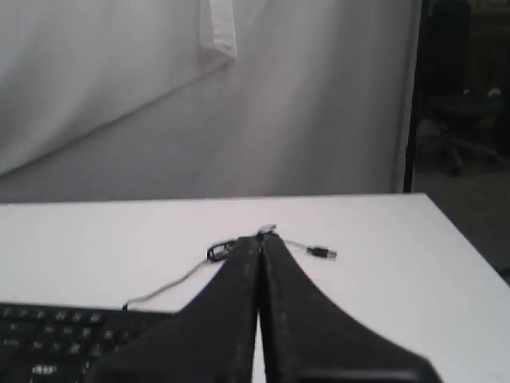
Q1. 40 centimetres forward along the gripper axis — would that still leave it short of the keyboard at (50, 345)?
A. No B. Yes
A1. A.

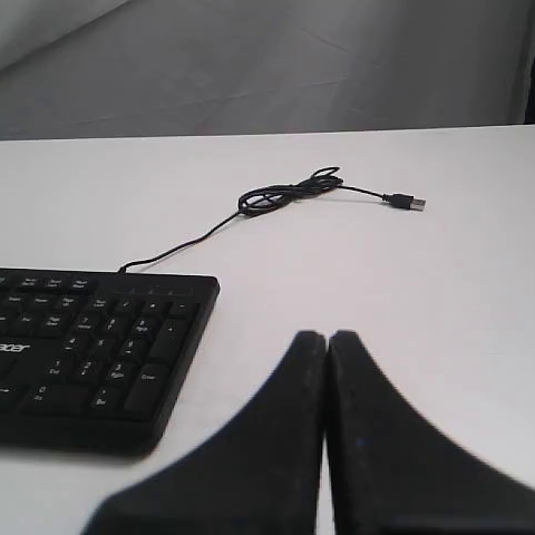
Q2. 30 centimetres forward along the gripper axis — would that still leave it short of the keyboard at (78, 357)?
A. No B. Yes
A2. A.

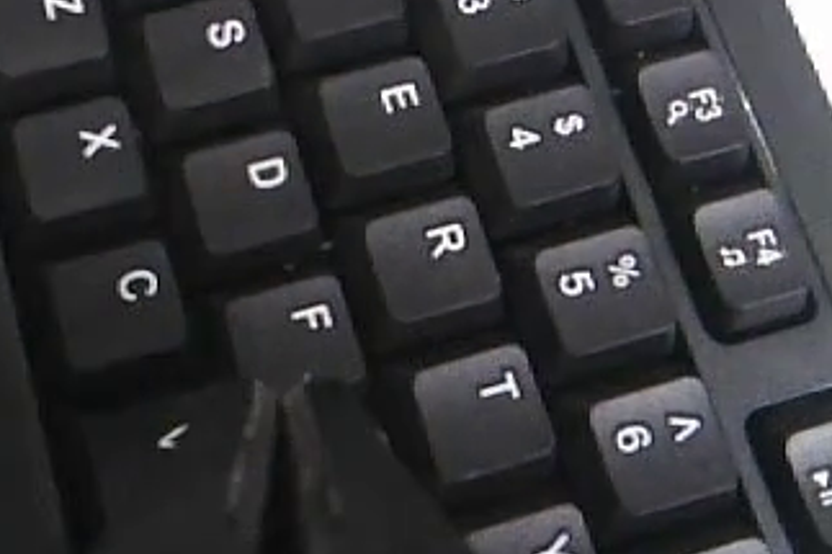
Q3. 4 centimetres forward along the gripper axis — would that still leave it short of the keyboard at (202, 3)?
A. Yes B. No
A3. A.

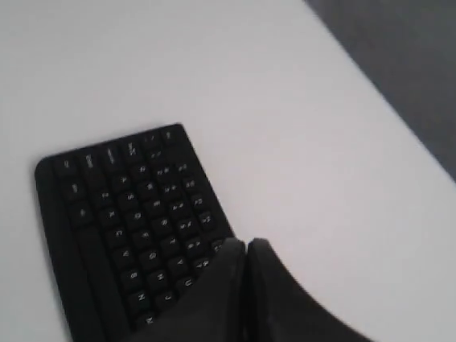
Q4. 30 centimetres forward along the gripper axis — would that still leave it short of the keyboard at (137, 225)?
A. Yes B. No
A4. B.

